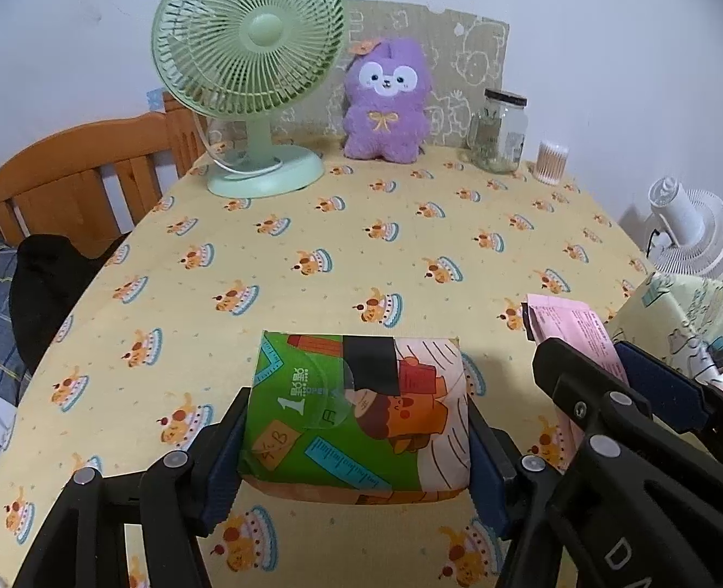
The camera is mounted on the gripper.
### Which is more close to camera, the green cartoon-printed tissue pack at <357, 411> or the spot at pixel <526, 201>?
green cartoon-printed tissue pack at <357, 411>

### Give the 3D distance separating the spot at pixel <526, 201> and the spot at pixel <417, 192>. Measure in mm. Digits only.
167

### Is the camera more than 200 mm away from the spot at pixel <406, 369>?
no

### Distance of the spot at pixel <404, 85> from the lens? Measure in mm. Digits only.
448

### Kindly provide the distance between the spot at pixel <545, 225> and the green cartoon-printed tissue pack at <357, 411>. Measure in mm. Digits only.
400

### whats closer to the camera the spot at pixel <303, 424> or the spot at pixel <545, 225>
spot at pixel <303, 424>

